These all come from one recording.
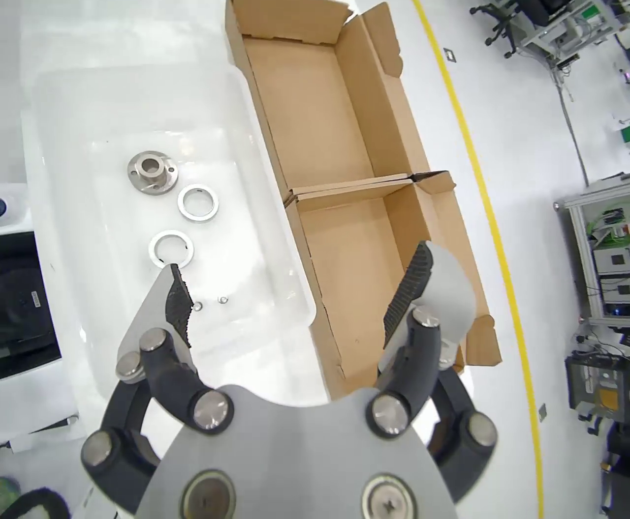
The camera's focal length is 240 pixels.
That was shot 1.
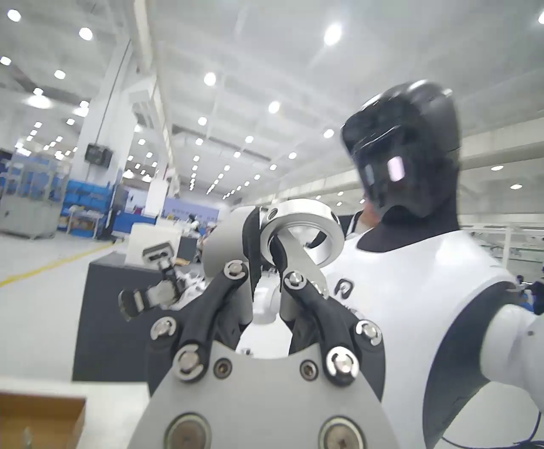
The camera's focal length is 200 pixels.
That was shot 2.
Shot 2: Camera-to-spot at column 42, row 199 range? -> 167.5 in
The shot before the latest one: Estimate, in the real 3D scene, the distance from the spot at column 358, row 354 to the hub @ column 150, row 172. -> 15.1 in
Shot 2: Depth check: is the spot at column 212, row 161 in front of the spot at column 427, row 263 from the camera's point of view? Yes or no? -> no
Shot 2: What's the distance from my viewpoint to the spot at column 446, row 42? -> 146.0 in
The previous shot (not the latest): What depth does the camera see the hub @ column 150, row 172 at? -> 11.4 in
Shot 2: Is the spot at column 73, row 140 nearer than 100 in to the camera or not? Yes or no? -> no
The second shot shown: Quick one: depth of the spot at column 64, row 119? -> 240.8 in
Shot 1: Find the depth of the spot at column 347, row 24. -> 16.2 in
